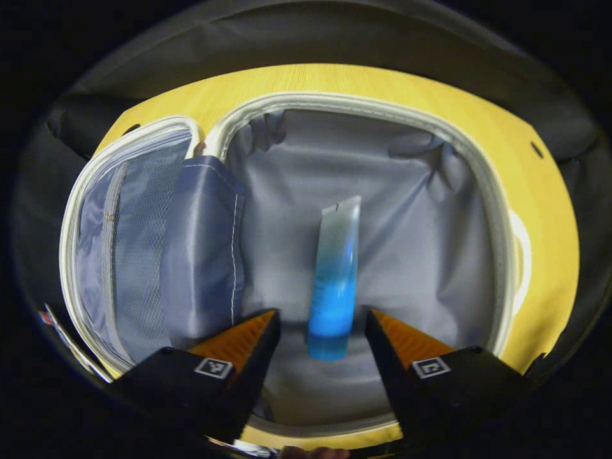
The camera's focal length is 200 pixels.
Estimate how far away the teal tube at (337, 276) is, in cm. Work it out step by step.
True size ≈ 2.7 cm
Edge pixels: (314, 274), (355, 279)
Size in pixels = √((355 − 314)² + (279 − 274)²) = 41 px
Distance = focal length × true size / size in pixels = 200 × 2.7 / 41 = 13.2 cm
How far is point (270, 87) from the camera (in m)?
0.21
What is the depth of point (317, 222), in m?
0.16
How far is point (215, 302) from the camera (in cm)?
9.5
